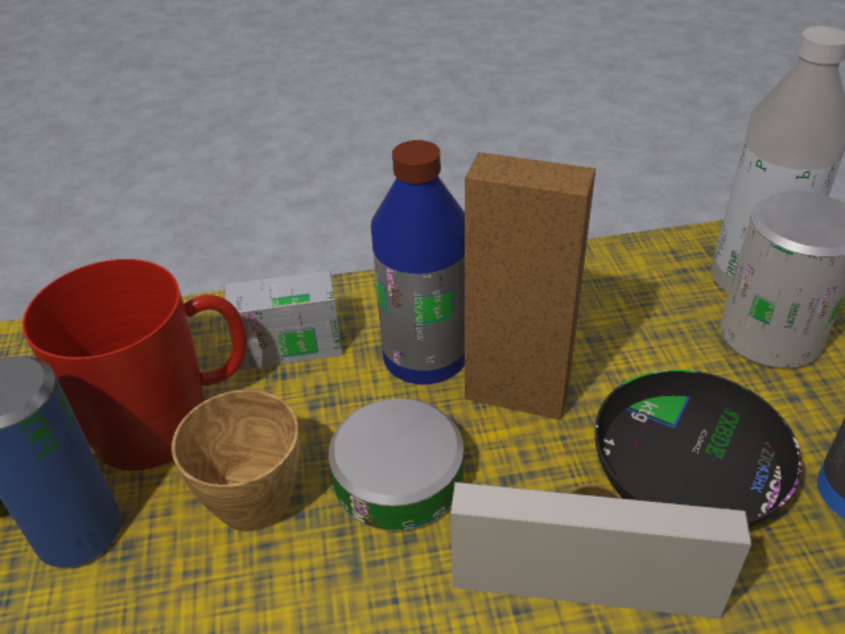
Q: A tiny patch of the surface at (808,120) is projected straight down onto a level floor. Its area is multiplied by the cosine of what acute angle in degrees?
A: 63
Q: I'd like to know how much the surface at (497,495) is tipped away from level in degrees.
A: 0
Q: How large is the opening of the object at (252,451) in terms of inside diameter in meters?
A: 0.070
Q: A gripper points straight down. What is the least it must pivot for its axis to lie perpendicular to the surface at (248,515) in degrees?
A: 76
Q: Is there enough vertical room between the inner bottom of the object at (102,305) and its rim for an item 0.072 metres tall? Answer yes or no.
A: Yes
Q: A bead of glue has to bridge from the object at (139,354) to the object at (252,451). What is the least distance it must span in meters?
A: 0.026
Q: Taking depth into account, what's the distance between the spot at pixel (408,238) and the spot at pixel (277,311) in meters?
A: 0.125
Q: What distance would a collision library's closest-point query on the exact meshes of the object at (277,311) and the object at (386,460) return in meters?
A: 0.082
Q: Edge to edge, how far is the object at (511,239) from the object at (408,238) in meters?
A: 0.010
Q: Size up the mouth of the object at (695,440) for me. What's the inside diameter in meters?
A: 0.123
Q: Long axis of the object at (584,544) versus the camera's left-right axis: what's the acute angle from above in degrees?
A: 8
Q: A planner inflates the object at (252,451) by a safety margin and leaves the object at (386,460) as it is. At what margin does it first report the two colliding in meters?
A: 0.019
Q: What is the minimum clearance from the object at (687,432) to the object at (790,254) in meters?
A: 0.049
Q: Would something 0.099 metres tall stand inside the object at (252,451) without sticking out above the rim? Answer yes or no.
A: No
